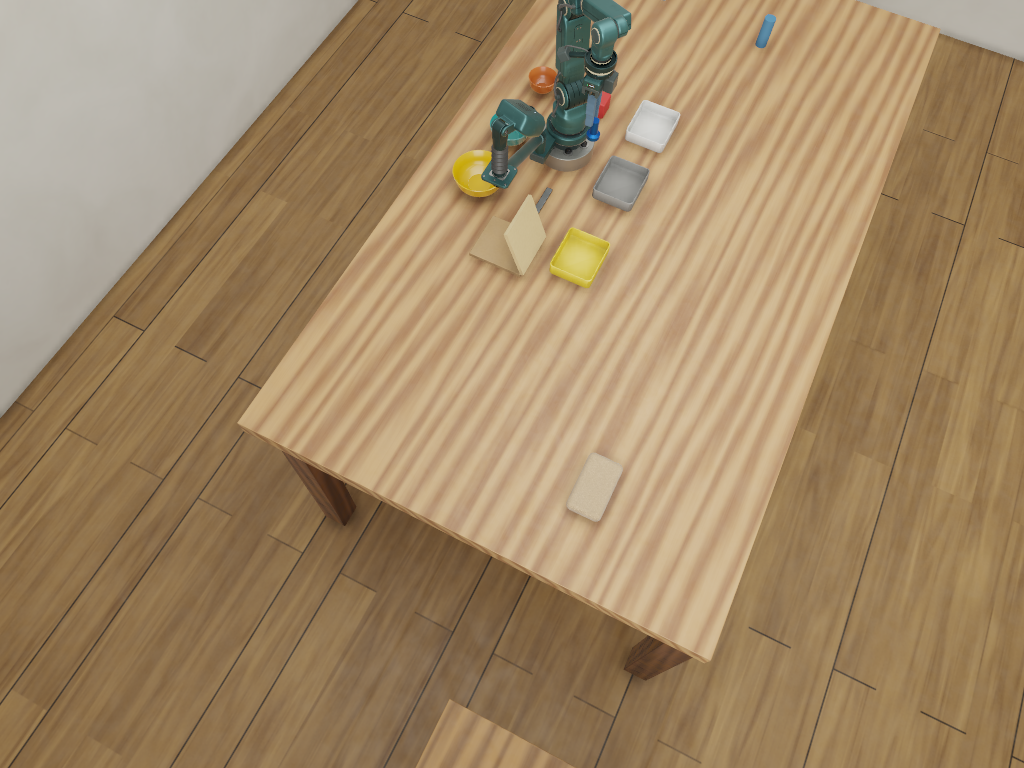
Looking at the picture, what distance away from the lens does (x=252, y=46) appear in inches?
115.18

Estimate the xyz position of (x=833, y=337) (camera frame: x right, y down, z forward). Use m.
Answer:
(1.138, -0.165, 2.768)

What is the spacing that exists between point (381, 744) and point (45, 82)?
2.070m

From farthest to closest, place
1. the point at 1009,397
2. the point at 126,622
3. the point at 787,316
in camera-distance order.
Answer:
the point at 1009,397
the point at 126,622
the point at 787,316

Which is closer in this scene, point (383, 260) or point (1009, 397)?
point (383, 260)

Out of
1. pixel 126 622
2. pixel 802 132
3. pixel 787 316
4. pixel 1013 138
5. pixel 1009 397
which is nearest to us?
pixel 787 316

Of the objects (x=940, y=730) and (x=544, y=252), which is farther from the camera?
(x=940, y=730)

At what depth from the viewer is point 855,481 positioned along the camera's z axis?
8.328ft

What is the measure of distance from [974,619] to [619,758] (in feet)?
3.806

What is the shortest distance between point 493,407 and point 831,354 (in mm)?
1522

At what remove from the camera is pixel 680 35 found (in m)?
2.294

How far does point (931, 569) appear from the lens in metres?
2.421

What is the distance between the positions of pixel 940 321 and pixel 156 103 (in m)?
2.820

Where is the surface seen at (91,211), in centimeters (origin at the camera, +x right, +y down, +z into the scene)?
(-136.6, -56.0, 254.1)

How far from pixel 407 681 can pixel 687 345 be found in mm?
1247

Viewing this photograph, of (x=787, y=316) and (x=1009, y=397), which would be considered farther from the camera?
(x=1009, y=397)

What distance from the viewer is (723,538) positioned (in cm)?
165.0

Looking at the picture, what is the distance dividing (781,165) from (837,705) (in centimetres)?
153.0

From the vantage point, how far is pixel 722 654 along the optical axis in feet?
7.534

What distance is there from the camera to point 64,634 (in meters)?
2.273

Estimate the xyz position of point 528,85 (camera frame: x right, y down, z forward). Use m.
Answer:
(0.046, -0.837, 2.193)

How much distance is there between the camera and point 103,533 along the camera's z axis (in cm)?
240.2

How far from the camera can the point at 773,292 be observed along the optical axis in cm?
191.8
